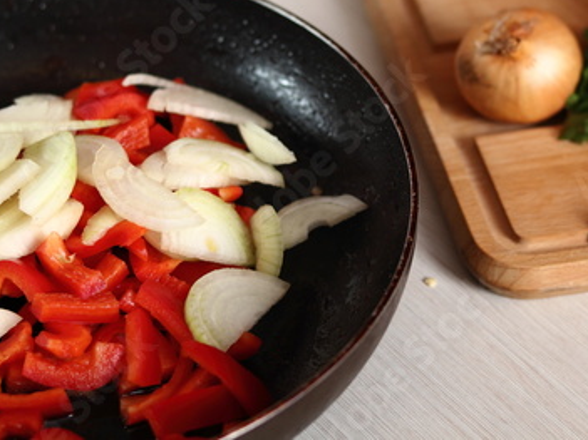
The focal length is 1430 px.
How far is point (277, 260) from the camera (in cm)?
59.7
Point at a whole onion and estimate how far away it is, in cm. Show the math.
Location: (518, 66)
Opposite edges: (456, 79), (580, 52)
Apparent size = sqrt((580 - 456)**2 + (79 - 52)**2) = 127 px
Actual size ~ 5.9 cm
Distance from the camera = focal length * actual size / apparent size = 1430 * 5.9 / 127 = 66.4 cm
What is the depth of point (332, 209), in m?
0.618
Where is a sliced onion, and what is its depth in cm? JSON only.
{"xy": [51, 126], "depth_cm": 62.6}
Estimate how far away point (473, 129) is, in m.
0.692
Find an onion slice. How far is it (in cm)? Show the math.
Location: (195, 101)
Opposite edges: (123, 81), (270, 124)
Apparent size = sqrt((270 - 123)**2 + (124 - 81)**2) = 153 px
Actual size ~ 7.0 cm
Distance from the camera = focal length * actual size / apparent size = 1430 * 7.0 / 153 = 65.4 cm
